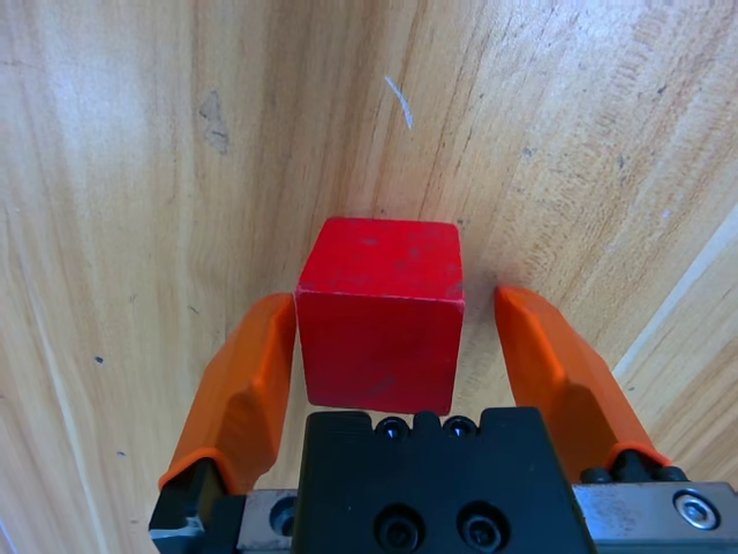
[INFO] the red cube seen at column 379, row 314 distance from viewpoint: 4.1 in
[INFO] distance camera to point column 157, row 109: 5.0 in
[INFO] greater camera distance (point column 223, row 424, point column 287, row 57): Point column 287, row 57
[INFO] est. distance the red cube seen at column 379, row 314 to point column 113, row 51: 3.9 in
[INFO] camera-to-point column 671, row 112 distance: 4.4 in
